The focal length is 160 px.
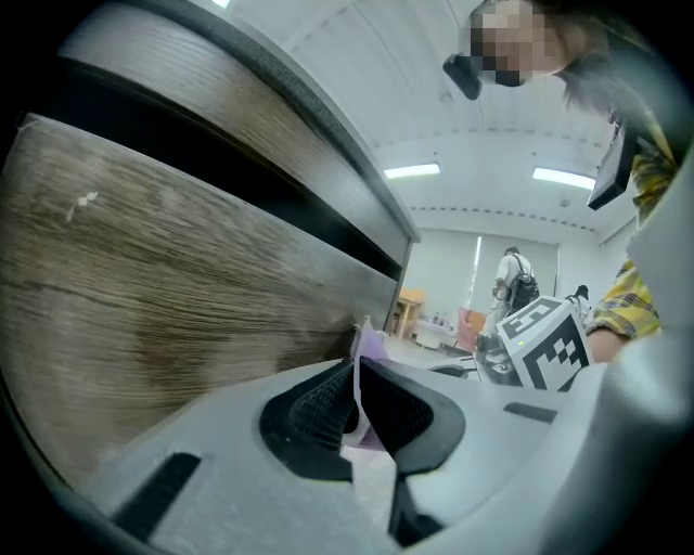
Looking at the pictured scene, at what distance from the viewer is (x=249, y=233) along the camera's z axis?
8.0cm

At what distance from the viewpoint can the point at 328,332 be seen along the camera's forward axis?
14.7 centimetres

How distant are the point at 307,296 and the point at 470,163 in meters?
3.05

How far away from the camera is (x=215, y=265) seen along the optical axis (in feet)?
0.23

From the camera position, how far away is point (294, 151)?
0.271ft

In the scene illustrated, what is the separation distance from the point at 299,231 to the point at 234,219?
0.137 ft

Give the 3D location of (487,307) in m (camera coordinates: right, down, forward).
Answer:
(2.710, 0.614, 2.763)

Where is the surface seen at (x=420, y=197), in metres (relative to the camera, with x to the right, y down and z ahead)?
(1.461, -1.747, 3.260)

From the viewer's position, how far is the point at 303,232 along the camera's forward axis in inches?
4.20

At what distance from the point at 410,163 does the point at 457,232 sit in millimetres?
1908

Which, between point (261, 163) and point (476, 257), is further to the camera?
point (476, 257)

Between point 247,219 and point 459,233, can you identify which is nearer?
point 247,219

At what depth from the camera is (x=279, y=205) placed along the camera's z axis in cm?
9.2

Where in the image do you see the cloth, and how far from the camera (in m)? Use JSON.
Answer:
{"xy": [369, 347], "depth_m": 0.161}

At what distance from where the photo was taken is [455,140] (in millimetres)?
1614

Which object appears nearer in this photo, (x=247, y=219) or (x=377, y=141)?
(x=247, y=219)

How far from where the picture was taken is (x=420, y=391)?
0.06 m

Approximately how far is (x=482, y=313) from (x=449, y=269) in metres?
1.14
